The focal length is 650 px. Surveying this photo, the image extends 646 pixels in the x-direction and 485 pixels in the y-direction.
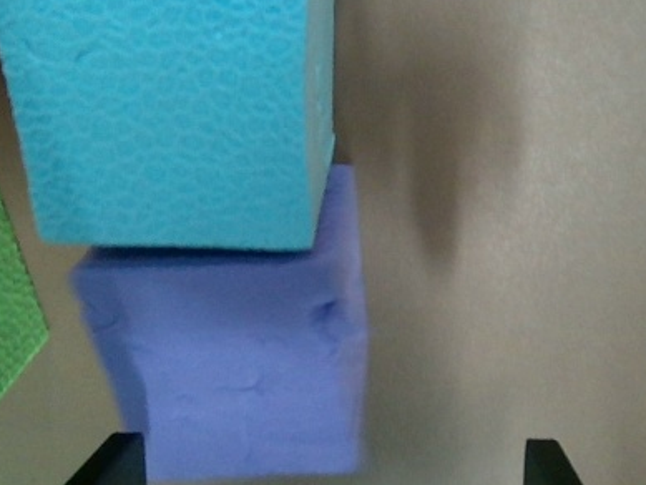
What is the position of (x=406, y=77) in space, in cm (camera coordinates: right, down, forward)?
(2.3, -4.5, 17.5)

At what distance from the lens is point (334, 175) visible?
18.1 centimetres

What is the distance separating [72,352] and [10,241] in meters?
0.04

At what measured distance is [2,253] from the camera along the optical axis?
20.4 cm

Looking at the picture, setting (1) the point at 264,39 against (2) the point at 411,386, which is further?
(2) the point at 411,386

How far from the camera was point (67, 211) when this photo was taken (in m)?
0.14

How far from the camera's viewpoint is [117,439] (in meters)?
0.15

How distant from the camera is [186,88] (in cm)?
12.1

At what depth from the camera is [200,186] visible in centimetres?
13.0

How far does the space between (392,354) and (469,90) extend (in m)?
0.09

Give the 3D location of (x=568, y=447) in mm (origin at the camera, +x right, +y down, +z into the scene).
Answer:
(88, 74, 225)

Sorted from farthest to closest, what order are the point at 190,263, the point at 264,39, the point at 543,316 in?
1. the point at 543,316
2. the point at 190,263
3. the point at 264,39

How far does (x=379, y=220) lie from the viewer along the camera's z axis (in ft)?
0.64

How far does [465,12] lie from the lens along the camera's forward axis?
166 mm

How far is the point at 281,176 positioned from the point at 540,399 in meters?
0.14

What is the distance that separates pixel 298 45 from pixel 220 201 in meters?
0.04

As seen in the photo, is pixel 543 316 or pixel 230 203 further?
pixel 543 316
